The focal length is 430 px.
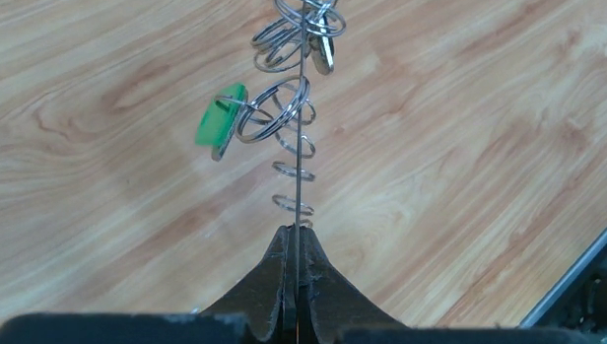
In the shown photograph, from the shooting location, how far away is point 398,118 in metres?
0.371

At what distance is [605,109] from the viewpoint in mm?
488

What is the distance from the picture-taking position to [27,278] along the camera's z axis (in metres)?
0.254

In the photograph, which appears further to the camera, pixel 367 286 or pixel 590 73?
pixel 590 73

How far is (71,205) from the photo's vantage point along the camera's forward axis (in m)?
0.266

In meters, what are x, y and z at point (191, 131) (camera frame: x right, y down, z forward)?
(-0.078, -0.028, 0.299)

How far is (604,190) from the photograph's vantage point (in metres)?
0.481

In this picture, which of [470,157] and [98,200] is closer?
[98,200]

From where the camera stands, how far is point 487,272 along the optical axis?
0.404m

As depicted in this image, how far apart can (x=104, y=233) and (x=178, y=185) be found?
56mm

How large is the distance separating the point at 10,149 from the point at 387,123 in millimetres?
275

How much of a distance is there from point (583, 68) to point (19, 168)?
54.5cm

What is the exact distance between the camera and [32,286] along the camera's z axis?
0.837 feet

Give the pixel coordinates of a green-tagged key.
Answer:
[217,119]

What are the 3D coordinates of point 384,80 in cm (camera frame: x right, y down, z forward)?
(6.9, -7.8, 36.7)

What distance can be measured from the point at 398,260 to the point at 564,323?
217 mm

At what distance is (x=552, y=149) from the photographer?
44.9 cm

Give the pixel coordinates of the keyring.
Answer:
(300, 156)

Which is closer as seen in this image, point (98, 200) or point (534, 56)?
point (98, 200)
